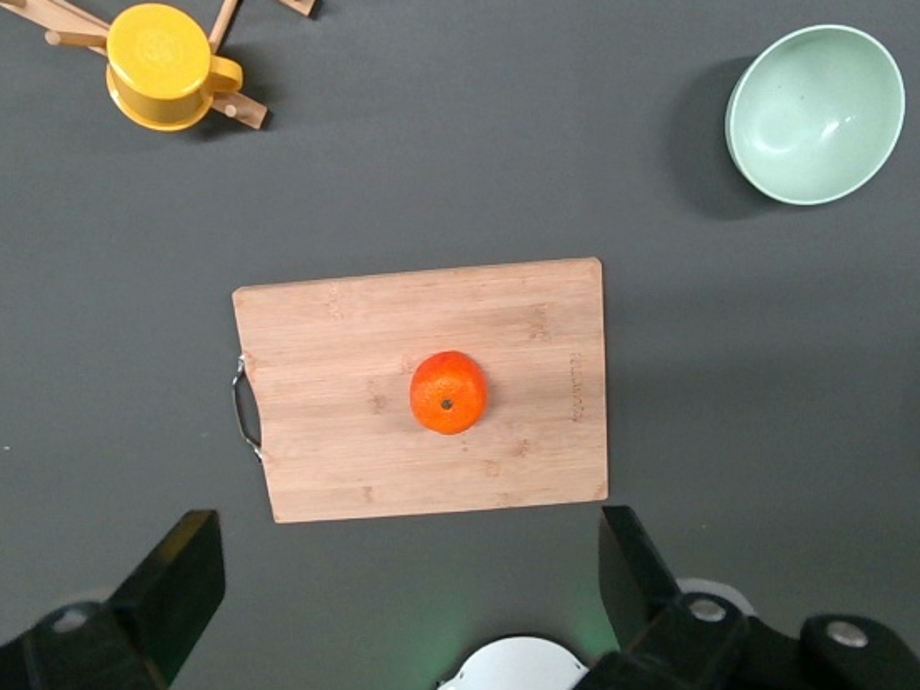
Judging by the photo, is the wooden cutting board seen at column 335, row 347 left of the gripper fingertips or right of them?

Left

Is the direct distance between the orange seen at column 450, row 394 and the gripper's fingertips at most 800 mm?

Yes

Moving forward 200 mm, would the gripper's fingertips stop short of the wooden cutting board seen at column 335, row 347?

Yes

